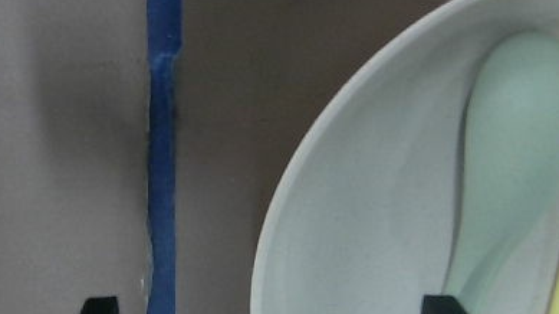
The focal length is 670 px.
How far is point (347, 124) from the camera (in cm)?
20.8
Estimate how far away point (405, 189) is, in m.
0.218
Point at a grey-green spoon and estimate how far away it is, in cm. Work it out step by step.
Location: (522, 110)
Edges: (501, 266), (534, 32)
Size in pixels = sqrt((534 - 501)^2 + (266 - 32)^2) = 236 px
True size ≈ 7.4 cm
Distance = focal length * true size / size in pixels = 670 * 7.4 / 236 = 21.0 cm
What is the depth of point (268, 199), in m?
0.213
